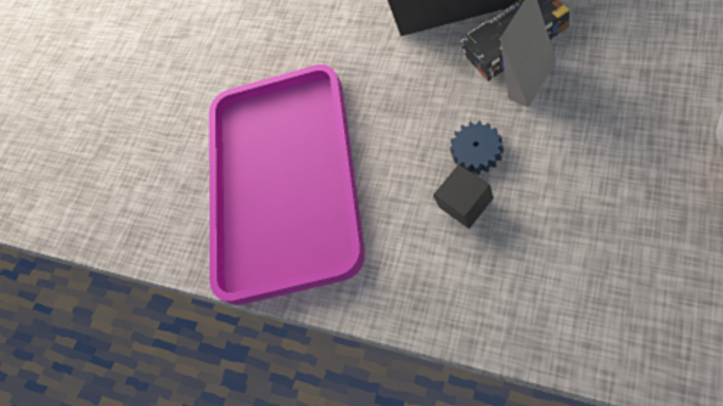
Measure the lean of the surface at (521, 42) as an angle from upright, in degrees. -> 13
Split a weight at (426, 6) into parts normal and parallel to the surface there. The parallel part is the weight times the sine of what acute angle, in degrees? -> 90
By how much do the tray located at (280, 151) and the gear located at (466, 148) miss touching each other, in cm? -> 10
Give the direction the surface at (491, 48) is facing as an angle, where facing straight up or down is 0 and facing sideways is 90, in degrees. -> 0
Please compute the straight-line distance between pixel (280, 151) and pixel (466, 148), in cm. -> 20
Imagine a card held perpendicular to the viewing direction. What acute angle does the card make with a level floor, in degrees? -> 28
